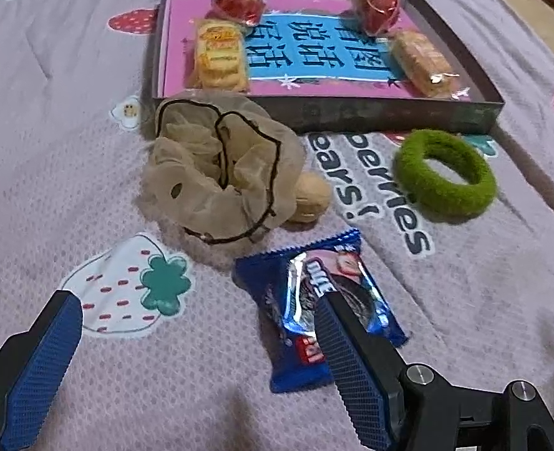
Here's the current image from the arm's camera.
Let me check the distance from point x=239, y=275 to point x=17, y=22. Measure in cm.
40
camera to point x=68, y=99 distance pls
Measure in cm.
27
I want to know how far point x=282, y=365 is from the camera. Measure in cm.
18
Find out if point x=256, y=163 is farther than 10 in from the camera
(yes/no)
No
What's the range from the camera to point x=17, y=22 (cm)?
33
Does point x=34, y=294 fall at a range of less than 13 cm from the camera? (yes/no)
No
